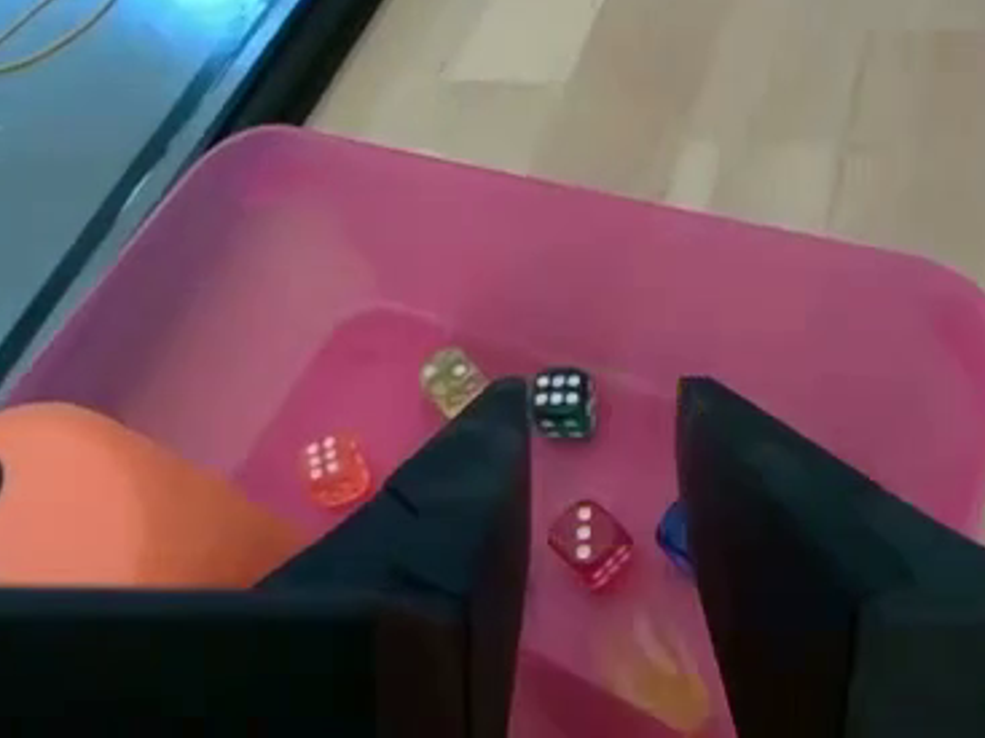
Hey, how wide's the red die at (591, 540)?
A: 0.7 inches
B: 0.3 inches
A
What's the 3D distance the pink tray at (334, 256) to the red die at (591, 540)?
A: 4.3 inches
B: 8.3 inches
A
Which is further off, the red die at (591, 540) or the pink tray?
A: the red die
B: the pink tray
B
